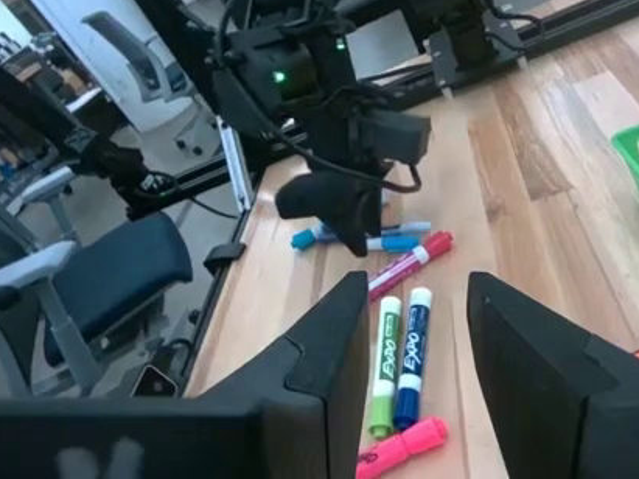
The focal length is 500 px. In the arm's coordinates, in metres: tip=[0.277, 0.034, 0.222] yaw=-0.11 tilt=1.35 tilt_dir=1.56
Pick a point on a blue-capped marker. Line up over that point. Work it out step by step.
Blue-capped marker: pixel (415, 347)
Spot straight below the gripper: below the picture
Error right in the picture ≈ -0.070 m
Error up in the picture ≈ 0.174 m
Picture right, in the arm's axes = (cos(yaw), sin(yaw)) = (cos(-0.11), sin(-0.11)) = (0.994, -0.110)
Picture up, in the arm's axes = (-sin(yaw), cos(yaw)) = (0.110, 0.994)
Move = error right · picture right + error up · picture up = -0.070 · (0.994, -0.110) + 0.174 · (0.110, 0.994) = (-0.050, 0.181) m
Target = tip + move = (0.277, 0.034) + (-0.050, 0.181) = (0.227, 0.215) m
Distance to move = √((-0.050)² + 0.181²) = 0.188 m
Already lined up (within 0.02 m)? 0.188 ≥ 0.02, so no
